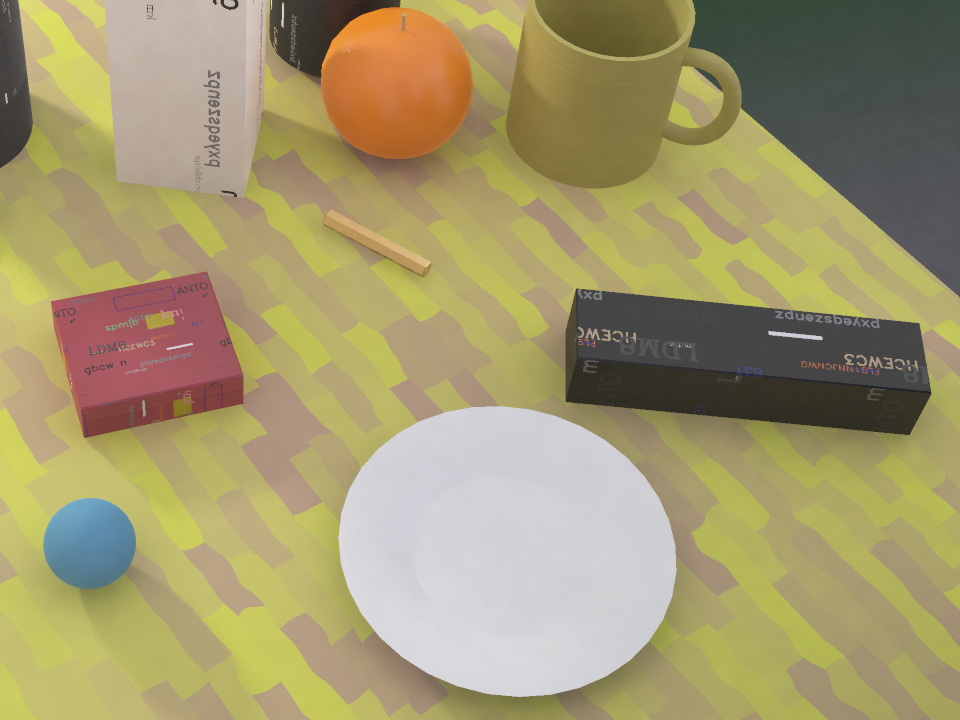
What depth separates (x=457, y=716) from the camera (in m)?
0.73

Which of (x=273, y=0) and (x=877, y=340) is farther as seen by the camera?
(x=273, y=0)

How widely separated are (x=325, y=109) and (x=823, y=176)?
4.581 ft

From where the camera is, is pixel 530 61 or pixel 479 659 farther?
pixel 530 61

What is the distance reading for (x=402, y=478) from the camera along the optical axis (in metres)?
0.80

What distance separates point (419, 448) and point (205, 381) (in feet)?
0.35

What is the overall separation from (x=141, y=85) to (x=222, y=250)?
0.310 ft

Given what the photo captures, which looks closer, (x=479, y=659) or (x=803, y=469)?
(x=479, y=659)

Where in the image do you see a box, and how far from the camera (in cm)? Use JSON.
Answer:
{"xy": [147, 353], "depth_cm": 80.8}

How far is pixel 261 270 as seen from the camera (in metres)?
0.88

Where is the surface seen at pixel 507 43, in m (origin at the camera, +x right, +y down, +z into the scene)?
(0.016, -0.189, 1.013)

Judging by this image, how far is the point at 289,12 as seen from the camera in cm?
94.2

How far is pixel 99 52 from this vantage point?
967 mm

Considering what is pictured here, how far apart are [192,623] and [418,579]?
4.05 inches

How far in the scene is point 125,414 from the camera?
0.80m

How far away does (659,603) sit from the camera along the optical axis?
76.6cm

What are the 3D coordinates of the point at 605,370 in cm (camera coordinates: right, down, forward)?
(6.1, 0.5, 82.8)

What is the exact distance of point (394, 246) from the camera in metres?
0.89
